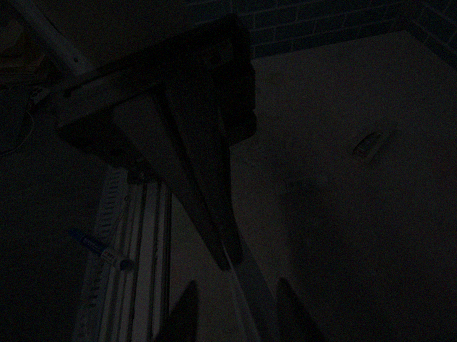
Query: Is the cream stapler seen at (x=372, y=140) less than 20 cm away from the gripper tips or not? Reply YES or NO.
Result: NO
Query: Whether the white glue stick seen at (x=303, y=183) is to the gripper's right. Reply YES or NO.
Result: YES
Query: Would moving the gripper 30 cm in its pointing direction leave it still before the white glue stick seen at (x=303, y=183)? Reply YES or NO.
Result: NO
